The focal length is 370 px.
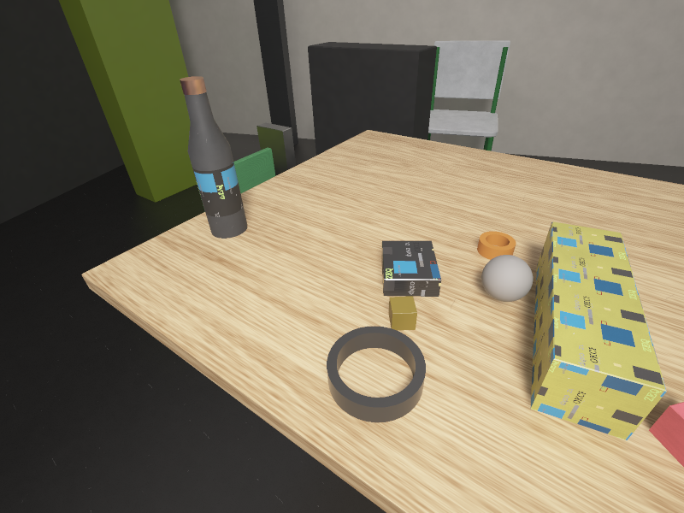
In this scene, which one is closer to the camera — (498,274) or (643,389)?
(643,389)

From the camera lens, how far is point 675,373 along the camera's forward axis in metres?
0.361

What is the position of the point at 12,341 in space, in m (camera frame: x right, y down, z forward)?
(-1.348, 0.348, 1.500)

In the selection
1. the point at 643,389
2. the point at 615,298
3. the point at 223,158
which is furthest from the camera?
the point at 223,158

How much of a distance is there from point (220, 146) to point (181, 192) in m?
2.303

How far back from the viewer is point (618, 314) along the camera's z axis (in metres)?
0.331

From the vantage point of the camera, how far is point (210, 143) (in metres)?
0.511

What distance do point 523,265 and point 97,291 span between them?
57.3 centimetres

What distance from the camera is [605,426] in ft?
1.018

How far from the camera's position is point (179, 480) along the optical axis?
104.4 cm

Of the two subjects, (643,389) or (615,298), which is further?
(615,298)

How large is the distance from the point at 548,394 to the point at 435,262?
0.200 m

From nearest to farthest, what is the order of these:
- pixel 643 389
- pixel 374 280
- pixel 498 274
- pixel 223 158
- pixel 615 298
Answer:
pixel 643 389 → pixel 615 298 → pixel 498 274 → pixel 374 280 → pixel 223 158

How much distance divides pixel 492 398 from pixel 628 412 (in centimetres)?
10.3

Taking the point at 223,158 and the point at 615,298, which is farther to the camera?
the point at 223,158

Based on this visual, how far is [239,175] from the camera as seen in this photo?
81.53 inches

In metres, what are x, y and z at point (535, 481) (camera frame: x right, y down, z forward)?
(0.152, 0.176, 0.287)

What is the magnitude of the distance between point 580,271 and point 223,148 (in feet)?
1.548

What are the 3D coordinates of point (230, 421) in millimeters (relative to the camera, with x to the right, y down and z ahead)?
(-360, 531, 1184)

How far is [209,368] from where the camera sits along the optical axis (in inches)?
15.32

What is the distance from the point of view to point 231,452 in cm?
110.2

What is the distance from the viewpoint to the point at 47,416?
4.003 ft

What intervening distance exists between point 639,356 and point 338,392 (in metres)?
0.249
